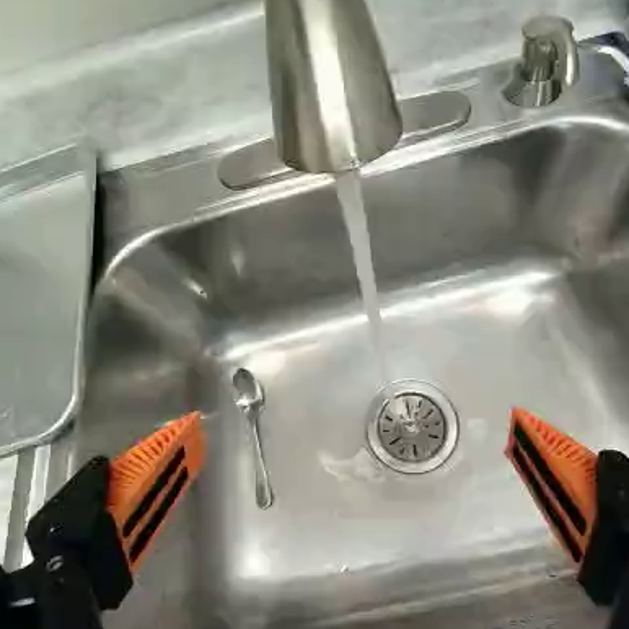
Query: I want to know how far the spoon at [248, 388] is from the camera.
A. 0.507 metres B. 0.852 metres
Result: A
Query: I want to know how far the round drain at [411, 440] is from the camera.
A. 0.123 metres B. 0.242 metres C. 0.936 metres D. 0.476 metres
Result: D
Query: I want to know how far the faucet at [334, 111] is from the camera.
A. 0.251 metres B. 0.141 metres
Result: B
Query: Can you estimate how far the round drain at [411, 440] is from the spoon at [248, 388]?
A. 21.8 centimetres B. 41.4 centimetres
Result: A
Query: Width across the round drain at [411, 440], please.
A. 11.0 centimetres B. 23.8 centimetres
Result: A
